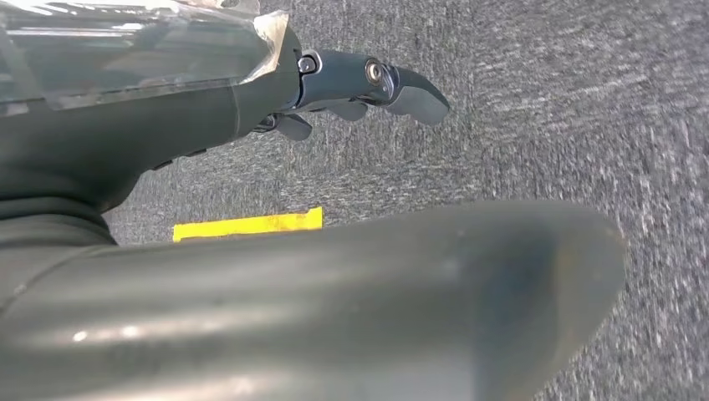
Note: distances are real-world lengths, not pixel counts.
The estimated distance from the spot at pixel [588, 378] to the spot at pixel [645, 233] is 16 centimeters.
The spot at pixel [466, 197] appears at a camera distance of 45 centimeters.
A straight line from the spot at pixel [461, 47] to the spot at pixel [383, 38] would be 12 centimeters long.
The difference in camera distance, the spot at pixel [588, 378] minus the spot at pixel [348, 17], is -21 centimeters.
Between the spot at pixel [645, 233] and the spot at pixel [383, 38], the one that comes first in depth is the spot at pixel [645, 233].
